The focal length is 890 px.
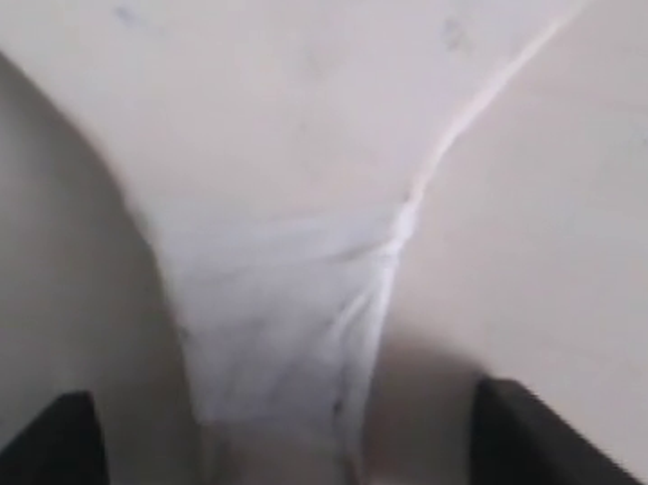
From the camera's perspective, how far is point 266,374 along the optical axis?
0.111 metres

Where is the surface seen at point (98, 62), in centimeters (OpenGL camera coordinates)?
(-2.6, 2.1, -10.2)

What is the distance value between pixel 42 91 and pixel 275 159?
0.029 meters

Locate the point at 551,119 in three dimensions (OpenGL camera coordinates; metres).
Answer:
(0.029, 0.016, -0.114)

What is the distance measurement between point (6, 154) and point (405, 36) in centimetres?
5.4

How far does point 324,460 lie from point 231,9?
0.188ft

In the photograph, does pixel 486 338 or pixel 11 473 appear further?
pixel 486 338

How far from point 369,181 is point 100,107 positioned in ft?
0.108

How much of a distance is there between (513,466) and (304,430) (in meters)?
0.026

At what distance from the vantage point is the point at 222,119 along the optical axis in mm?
104

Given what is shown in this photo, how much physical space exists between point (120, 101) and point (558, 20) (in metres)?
0.051

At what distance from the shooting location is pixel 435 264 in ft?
0.391

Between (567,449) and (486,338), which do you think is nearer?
(567,449)

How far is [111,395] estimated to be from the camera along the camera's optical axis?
124mm

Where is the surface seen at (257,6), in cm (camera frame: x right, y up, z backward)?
(-0.8, 2.7, -10.1)

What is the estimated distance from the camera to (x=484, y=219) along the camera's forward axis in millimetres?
118

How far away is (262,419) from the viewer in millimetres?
113

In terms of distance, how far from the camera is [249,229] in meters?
0.107

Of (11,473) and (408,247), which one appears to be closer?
(11,473)

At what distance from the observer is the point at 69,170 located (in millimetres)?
116

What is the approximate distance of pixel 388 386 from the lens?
124mm
